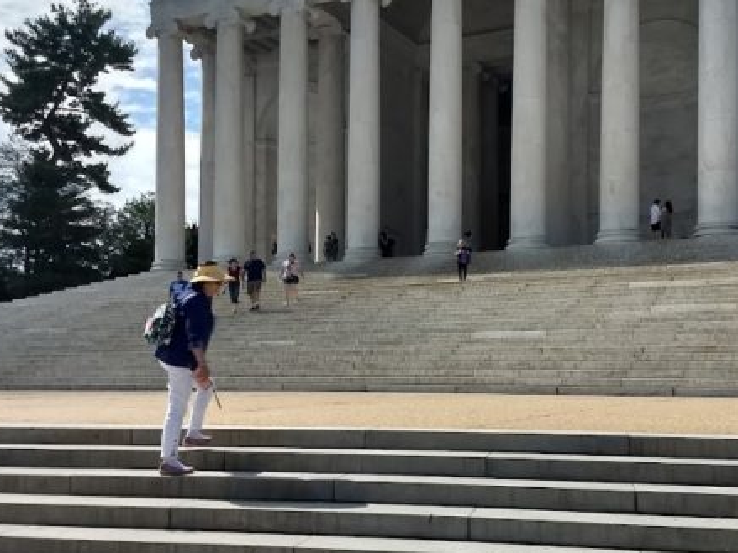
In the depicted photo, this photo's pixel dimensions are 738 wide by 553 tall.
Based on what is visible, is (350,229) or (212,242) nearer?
(350,229)

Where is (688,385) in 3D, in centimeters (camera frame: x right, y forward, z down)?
(480, 1360, 164)

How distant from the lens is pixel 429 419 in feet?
33.1

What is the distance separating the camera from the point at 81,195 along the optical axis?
55.0 metres

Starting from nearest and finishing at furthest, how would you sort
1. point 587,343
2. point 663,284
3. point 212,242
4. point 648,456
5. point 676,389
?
point 648,456
point 676,389
point 587,343
point 663,284
point 212,242

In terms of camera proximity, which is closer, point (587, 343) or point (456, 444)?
point (456, 444)

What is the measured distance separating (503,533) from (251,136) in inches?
1480

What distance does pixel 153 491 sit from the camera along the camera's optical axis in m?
7.69

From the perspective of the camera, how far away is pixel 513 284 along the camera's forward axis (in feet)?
71.4

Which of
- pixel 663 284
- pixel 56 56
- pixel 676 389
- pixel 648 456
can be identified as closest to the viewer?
pixel 648 456

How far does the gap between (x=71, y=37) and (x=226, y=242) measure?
26.2 meters

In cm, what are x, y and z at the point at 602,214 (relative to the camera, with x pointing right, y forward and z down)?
(728, 2848, -192)

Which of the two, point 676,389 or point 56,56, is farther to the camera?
point 56,56

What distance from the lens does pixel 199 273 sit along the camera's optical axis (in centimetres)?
835

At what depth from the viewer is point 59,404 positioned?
13.5 meters

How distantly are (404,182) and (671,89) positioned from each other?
12.0 m

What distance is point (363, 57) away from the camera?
32.8 metres

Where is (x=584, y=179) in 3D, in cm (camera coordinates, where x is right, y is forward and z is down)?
(824, 3506, -371)

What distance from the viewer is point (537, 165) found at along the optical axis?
29.7m

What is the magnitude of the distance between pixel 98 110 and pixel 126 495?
51.7 m

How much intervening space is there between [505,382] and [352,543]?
8768 mm

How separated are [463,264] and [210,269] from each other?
1659 centimetres

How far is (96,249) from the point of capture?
182ft
